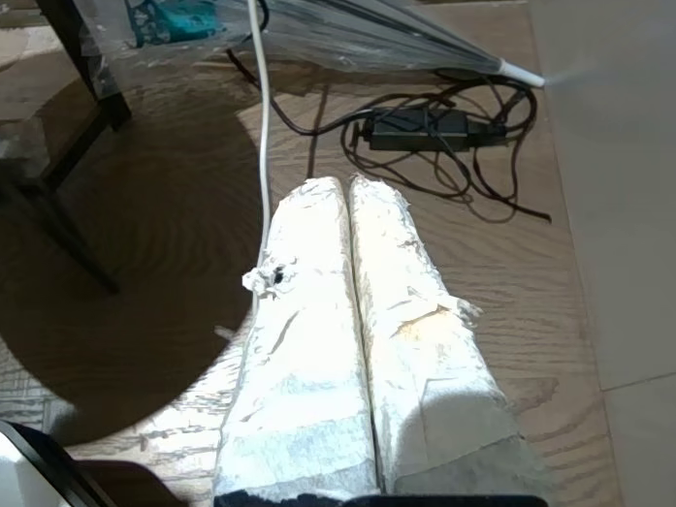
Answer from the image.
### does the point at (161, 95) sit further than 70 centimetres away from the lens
yes

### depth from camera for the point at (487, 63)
about 87.5 centimetres

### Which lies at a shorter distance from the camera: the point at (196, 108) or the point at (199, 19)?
the point at (199, 19)

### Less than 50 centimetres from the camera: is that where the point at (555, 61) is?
no

